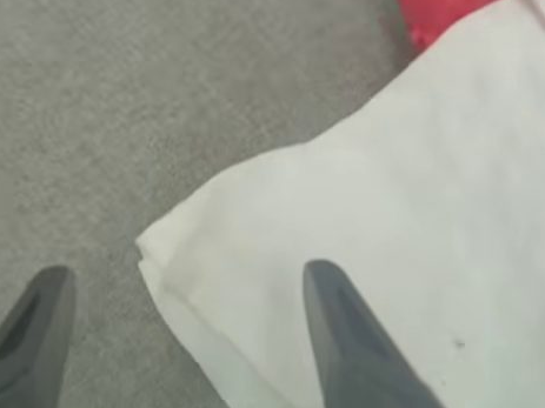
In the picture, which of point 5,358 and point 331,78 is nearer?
point 5,358

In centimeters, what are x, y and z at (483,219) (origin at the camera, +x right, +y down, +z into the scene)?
(5.1, 0.4, 14.7)

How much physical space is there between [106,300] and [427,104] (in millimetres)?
99

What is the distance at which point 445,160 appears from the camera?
0.504 ft

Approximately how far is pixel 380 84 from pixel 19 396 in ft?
0.456

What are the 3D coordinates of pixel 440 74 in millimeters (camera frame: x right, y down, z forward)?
(43, -33, 156)

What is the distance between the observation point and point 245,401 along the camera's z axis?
141 mm

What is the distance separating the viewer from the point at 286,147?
0.168 m

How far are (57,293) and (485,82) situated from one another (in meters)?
0.116

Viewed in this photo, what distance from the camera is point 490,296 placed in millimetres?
142

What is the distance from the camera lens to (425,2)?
0.545 feet

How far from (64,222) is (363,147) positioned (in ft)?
0.275

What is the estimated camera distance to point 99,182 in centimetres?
16.0

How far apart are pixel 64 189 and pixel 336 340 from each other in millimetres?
102

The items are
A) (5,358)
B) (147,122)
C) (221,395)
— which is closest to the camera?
(5,358)

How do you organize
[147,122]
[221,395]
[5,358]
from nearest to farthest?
[5,358]
[221,395]
[147,122]

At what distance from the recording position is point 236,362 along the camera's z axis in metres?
0.144

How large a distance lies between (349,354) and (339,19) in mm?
131

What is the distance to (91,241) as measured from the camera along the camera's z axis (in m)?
0.153

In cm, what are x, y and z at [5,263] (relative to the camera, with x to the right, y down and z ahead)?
(-7.2, 1.6, 14.9)

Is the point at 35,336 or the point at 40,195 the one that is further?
the point at 40,195

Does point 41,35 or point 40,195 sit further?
point 41,35

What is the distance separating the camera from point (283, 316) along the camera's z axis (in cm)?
14.7
